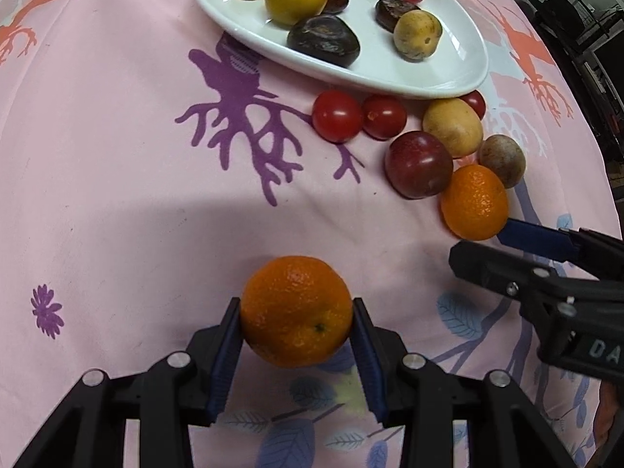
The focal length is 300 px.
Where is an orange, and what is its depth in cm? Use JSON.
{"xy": [296, 302], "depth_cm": 10.0}
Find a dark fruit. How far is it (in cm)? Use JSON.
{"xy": [326, 38], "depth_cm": 15.1}
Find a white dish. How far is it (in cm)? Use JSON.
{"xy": [457, 66], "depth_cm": 19.8}
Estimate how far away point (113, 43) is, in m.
0.158
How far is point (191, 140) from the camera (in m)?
0.154
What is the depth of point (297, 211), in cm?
15.7
